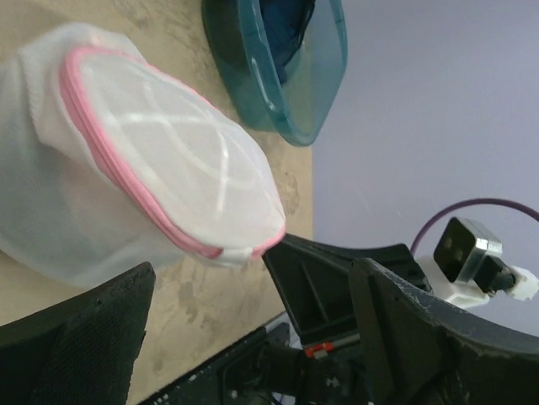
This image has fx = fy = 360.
Would the gripper be moving toward the laundry bag at pixel (118, 179) if it shifted to the right? Return JSON. -> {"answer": false}
Assuming the gripper does not move, does the lid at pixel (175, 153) need to slide leftward to line up with it? Return JSON. -> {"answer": false}
If we drive the gripper forward 20 mm, do the fingertips go past the point where they'd be even with the laundry bag at pixel (118, 179)? Return JSON. -> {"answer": false}
